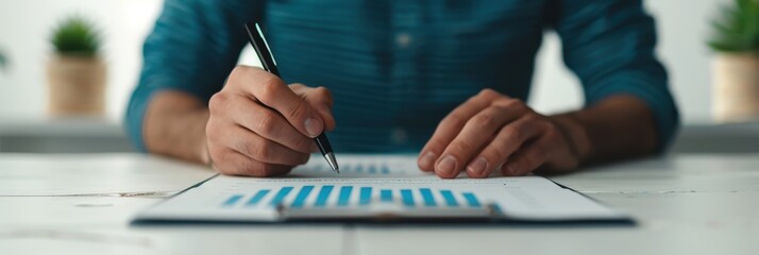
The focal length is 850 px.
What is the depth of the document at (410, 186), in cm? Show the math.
Endpoints: (137, 214), (628, 214)
Actual span: about 28.6 cm
Span in the image = 628 - 137 = 491 px
Distance from the camera = focal length * actual span / span in the image = 850 * 28.6 / 491 = 49.5 cm
